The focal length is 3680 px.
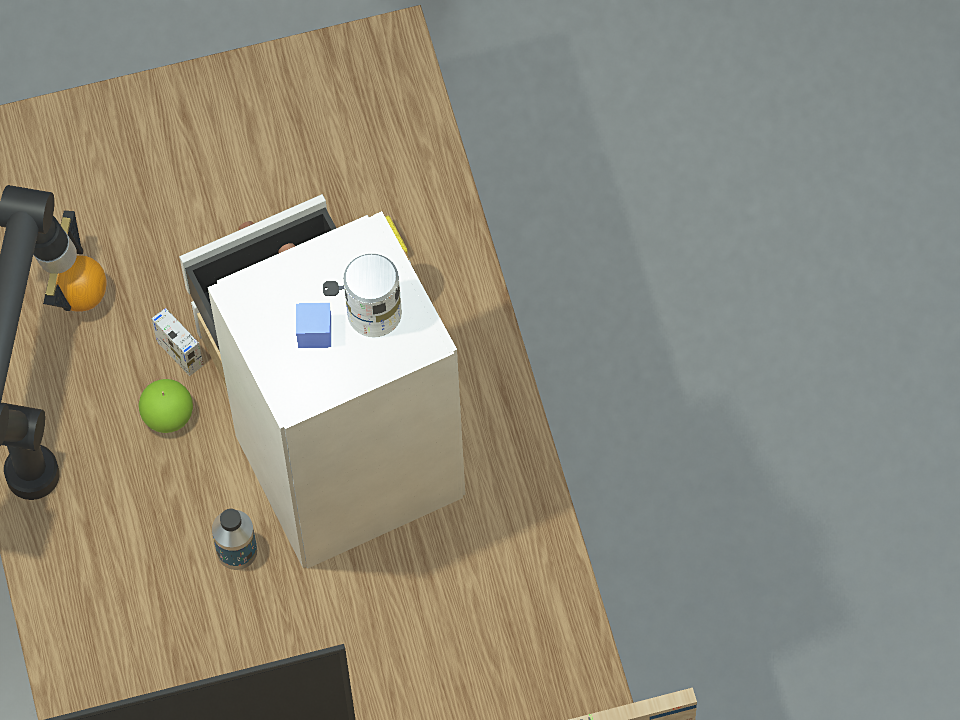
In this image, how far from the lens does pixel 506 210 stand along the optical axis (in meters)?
6.346

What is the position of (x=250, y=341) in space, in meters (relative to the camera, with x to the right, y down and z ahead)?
(-0.309, -0.025, 4.964)

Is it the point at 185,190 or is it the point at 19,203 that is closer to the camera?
the point at 19,203

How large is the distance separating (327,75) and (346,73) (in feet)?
0.097

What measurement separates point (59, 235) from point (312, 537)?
0.566 metres

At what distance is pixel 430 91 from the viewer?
5682 mm

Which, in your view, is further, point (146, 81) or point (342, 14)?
point (342, 14)

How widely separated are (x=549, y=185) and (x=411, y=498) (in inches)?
47.39

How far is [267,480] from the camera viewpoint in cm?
529.0

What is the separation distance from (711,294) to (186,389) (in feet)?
3.941

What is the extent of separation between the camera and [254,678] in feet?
15.744

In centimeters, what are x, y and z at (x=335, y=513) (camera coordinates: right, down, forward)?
(-20.5, 21.7, 521.5)

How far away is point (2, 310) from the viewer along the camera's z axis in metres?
5.097

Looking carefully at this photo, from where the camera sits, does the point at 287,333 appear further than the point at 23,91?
No

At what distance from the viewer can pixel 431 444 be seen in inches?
203.41

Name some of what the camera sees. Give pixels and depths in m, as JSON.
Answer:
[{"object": "key", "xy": [332, 288], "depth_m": 4.993}, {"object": "bottle", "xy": [234, 539], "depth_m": 5.255}]

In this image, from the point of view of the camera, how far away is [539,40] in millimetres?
6495

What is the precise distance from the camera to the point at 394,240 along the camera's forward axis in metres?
5.027
